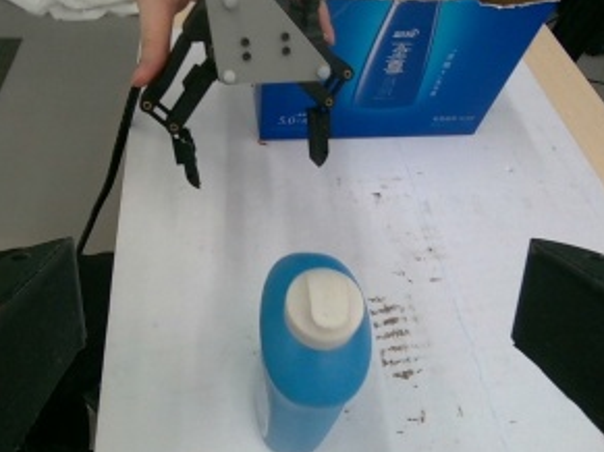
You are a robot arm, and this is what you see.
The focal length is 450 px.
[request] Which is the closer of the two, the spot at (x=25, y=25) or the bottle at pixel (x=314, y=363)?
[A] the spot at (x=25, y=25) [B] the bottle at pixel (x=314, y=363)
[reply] B
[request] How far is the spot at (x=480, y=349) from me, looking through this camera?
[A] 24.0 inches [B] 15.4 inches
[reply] B
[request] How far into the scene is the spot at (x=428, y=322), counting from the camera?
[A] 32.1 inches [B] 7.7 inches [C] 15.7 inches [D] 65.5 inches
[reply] C
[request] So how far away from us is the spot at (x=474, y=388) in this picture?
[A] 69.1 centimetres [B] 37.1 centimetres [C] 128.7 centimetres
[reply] B
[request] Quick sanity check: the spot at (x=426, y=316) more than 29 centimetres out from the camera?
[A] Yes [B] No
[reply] A
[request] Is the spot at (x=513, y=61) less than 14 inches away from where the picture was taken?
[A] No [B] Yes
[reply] A
